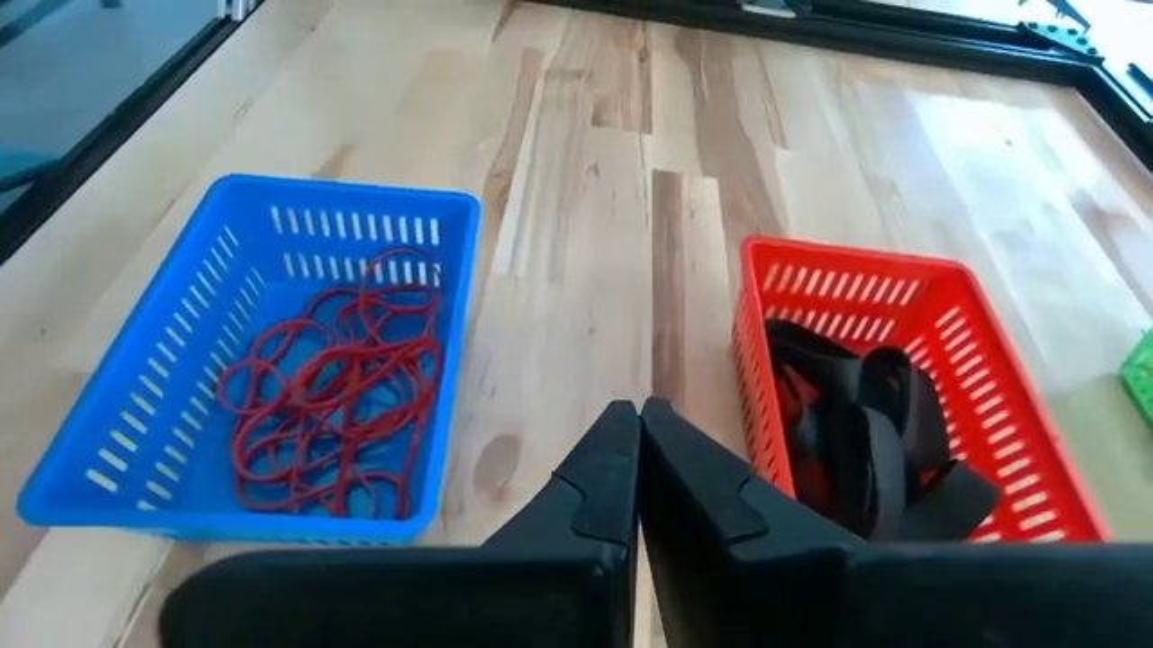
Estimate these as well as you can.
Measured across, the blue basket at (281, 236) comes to 4.5 inches.
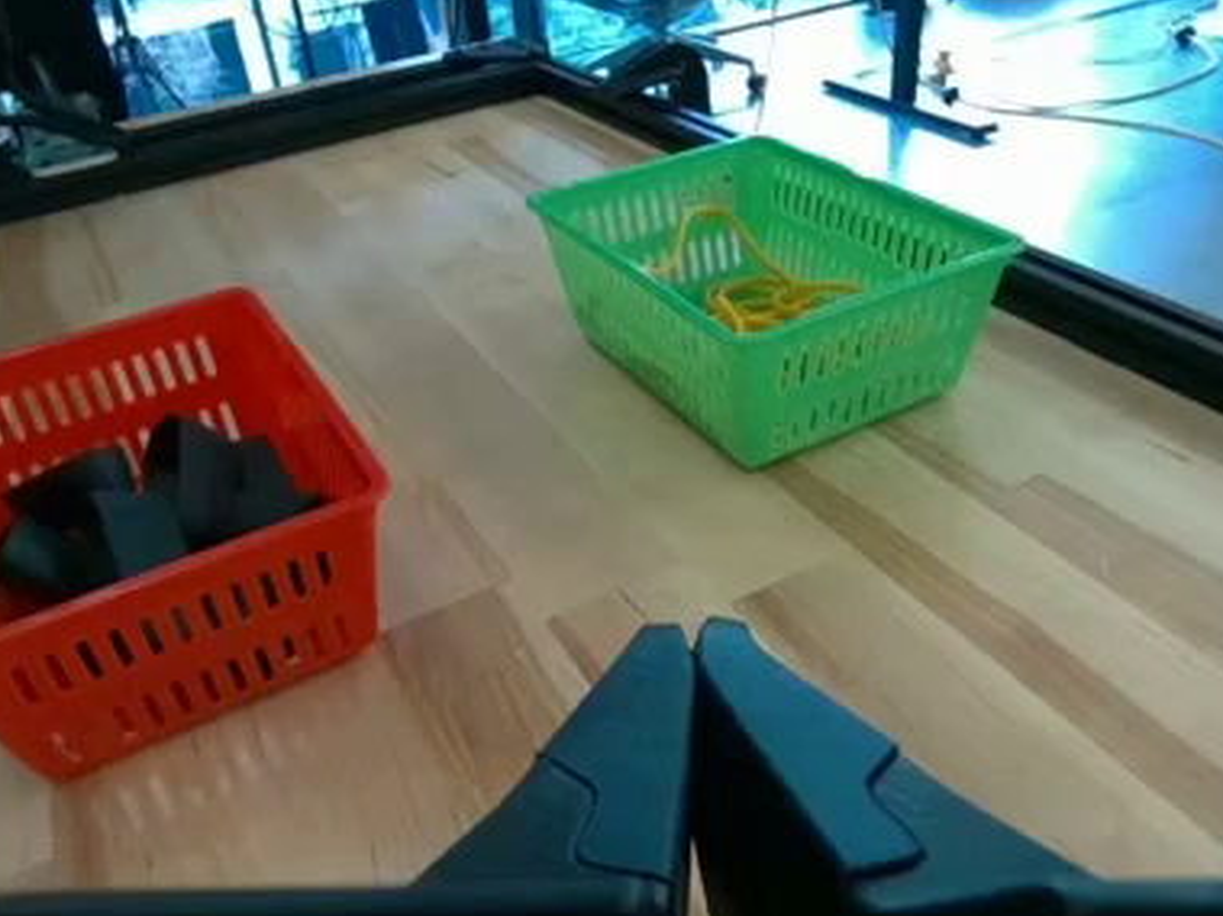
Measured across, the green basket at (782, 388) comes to 5.1 inches.
